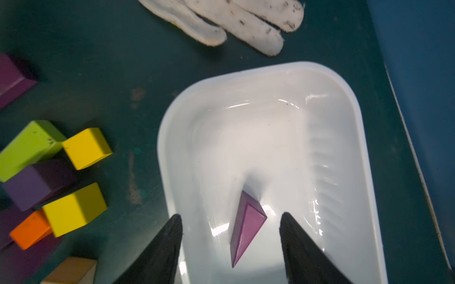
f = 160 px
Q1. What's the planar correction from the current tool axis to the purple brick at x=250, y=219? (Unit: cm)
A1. Right 2.1 centimetres, then down 4.9 centimetres

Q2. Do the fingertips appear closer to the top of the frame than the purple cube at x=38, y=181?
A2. No

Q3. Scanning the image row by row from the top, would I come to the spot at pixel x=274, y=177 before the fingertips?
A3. Yes

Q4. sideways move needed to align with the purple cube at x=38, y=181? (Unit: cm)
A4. Left 17.1 centimetres

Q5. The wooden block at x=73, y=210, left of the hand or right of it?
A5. Left

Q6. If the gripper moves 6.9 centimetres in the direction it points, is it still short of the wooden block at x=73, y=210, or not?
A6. No

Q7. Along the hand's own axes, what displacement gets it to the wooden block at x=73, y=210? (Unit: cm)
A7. Left 14.2 centimetres, then down 3.6 centimetres, then forward 3.7 centimetres

